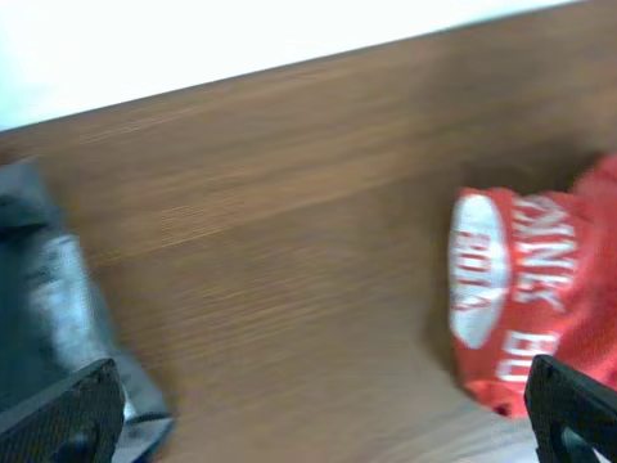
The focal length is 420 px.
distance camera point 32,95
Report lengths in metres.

The camera is 0.362 m from point 32,95.

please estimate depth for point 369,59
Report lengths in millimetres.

435 mm or so.

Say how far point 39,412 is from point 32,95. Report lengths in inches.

My estimate is 14.8 in.

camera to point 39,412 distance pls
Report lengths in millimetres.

The depth is 71 mm.

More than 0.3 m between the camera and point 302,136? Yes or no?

yes

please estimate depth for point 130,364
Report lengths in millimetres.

346 mm.

